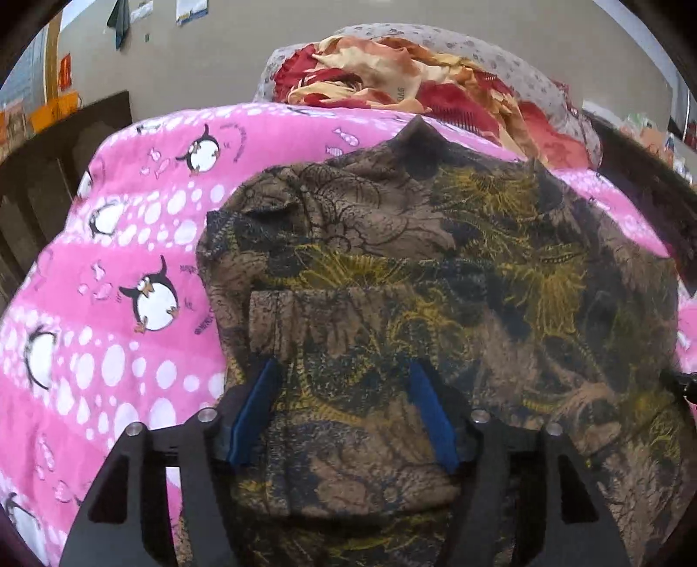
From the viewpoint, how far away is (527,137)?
56.6cm

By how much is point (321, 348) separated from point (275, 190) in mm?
104

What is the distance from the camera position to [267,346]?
11.4 centimetres

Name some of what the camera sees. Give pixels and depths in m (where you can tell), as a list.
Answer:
- grey pillow (522, 78)
- pink penguin-print bedsheet (122, 279): 0.139 m

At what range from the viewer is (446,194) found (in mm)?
179

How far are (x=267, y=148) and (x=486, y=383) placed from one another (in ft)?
0.713

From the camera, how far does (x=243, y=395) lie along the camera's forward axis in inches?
3.29

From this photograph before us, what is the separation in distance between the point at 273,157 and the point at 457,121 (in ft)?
1.914

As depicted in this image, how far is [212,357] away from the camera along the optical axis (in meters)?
0.121

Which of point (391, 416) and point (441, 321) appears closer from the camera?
point (391, 416)

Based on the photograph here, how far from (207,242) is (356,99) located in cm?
36.8

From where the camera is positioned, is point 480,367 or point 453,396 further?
point 480,367

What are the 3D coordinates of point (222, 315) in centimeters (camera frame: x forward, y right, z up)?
(11.4, -5.6, -1.1)

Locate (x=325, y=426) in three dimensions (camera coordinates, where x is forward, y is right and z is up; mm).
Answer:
(100, -8, -55)

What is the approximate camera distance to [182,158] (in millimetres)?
189

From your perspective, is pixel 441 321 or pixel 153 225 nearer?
pixel 441 321

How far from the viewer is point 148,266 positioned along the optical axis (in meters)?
0.149

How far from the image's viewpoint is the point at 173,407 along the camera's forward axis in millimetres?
100
